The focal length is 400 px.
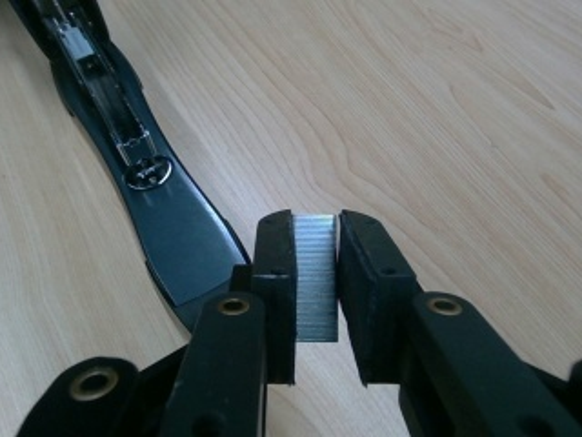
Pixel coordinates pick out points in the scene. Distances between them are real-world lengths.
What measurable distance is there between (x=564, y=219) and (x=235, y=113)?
0.226 m

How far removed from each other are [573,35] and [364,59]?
181 millimetres

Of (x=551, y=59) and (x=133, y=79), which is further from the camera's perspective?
(x=551, y=59)

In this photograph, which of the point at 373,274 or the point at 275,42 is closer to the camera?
the point at 373,274

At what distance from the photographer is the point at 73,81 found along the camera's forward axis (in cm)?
26.5

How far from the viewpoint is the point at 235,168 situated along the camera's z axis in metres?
0.259

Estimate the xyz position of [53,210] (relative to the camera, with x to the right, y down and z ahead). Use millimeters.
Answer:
(-147, -5, 240)

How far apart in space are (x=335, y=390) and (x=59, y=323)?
15.1 cm

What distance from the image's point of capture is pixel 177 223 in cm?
22.2

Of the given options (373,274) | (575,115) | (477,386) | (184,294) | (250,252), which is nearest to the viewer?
(477,386)

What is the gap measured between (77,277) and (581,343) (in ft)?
0.919

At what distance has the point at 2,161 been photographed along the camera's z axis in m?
0.255

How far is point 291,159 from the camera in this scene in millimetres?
264

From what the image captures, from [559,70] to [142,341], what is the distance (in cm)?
35.6

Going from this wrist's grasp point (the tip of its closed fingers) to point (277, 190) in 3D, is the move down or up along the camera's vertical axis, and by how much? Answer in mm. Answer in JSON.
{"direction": "up", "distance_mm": 24}

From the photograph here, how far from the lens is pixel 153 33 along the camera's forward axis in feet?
1.035

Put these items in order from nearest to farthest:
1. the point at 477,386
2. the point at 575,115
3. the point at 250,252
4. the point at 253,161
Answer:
the point at 477,386 < the point at 250,252 < the point at 253,161 < the point at 575,115

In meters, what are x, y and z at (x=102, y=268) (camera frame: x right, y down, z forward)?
(-0.108, 0.029, 0.224)

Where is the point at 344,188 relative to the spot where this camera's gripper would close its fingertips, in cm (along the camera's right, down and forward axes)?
(2.8, -2.6, 14.2)

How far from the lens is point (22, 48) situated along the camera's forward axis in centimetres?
30.3

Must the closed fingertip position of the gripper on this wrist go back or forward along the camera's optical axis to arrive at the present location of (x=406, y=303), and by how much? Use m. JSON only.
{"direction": "back", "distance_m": 0.038}

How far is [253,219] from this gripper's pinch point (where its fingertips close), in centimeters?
13.3

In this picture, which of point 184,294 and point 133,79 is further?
point 133,79

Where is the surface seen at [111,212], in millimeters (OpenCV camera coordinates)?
(-111, -4, 241)

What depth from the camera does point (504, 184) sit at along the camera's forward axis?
261 mm

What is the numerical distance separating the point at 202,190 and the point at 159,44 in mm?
142

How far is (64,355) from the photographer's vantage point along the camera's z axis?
202 millimetres
